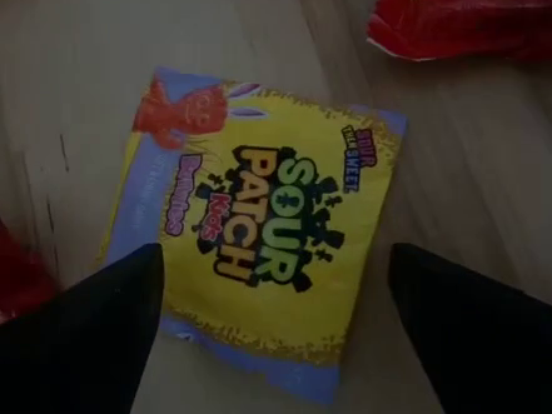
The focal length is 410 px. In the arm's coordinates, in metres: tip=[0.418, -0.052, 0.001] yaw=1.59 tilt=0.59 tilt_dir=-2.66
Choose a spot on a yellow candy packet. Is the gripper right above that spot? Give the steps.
Yellow candy packet: at (253, 225)
Going straight down, the gripper lands at: (283, 260)
Error right in the image: about -0.009 m
Error up in the image: about 0.009 m
Image right, in the arm's axes = (cos(yaw), sin(yaw)) = (cos(1.59), sin(1.59)) = (-0.019, 1.000)
Image up, in the arm's axes = (-sin(yaw), cos(yaw)) = (-1.000, -0.019)
Move = error right * image right + error up * image up = -0.009 * (-0.019, 1.000) + 0.009 * (-1.000, -0.019) = (-0.009, -0.009) m
Goal = tip + move = (0.418, -0.052) + (-0.009, -0.009) = (0.409, -0.061) m
Length of the move = sqrt((-0.009)^2 + (-0.009)^2) = 0.013 m
Lined up (within 0.02 m)? 0.013 < 0.02, so yes
